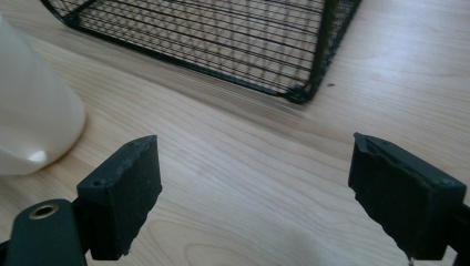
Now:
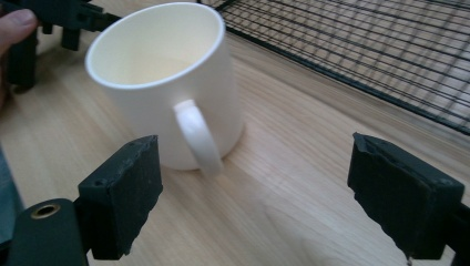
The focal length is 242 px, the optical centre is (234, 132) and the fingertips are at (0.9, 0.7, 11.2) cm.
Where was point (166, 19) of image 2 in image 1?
out of view
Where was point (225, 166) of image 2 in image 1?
[67, 162]
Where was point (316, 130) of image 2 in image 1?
[157, 113]
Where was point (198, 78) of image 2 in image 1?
out of view
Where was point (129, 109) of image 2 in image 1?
out of view
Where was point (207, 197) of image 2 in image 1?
[46, 195]
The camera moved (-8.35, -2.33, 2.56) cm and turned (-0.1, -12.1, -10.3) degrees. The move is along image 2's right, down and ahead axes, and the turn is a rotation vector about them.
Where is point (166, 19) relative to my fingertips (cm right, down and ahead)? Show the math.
Same point in image 1: out of view, so can't triangulate
Depth ≈ 16.5 cm
Right of the camera = (x - centre x) · depth / focal length = (166 - 234) · 16.5 / 242 = -4.6 cm
Down from the camera = (y - centre y) · depth / focal length = (19 - 132) · 16.5 / 242 = -7.7 cm
From the fingertips = (right, down, depth) - fingertips = (-4.6, -7.7, 16.5) - (0.9, 0.7, 11.2) = (-5.5, -8.4, 5.3) cm
Would closing now pinch that exact spot? no
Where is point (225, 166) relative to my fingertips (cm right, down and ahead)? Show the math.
Same point in image 1: (67, 162)
Lens distortion: small
With the camera's turn undone = (67, 162) rotated by (0.1, 12.1, 10.3) degrees = (131, 136)
Disparity in x = 131 - 225 = -94 px
Pixels from centre = 131 - 234 = -103 px
Depth = (focal length · move right - pixels from centre · move ahead) / disparity = (242 · (-8.35) - (-103) · 2.56) / (-94) = (-2020.7 - (-263.68)) / (-94) = -1757.02 / (-94) = 18.7 cm
Right of the camera = (x - centre x) · depth / focal length = (225 - 234) · 18.7 / 242 = -0.7 cm
Down from the camera = (y - centre y) · depth / focal length = (166 - 132) · 18.7 / 242 = 2.6 cm
From the fingertips = (right, down, depth) - fingertips = (-0.7, 2.6, 18.7) - (0.9, 0.7, 11.2) = (-1.6, 1.9, 7.5) cm
Would closing now pinch that exact spot? no
